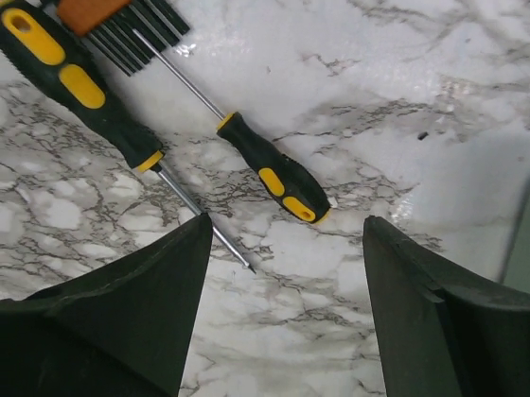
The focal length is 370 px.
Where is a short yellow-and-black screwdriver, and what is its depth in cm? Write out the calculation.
Location: (289, 182)
Edge pixels: (135, 29), (324, 218)
Size in the image = sqrt((324 - 135)^2 + (218 - 29)^2) = 267 px
Real size ≈ 15.0 cm
Distance = focal length * real size / size in the image = 370 * 15.0 / 267 = 20.8 cm
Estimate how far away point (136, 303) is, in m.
0.081
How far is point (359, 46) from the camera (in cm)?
21.5
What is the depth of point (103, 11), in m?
0.190
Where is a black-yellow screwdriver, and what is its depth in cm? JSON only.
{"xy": [39, 46], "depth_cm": 17.4}
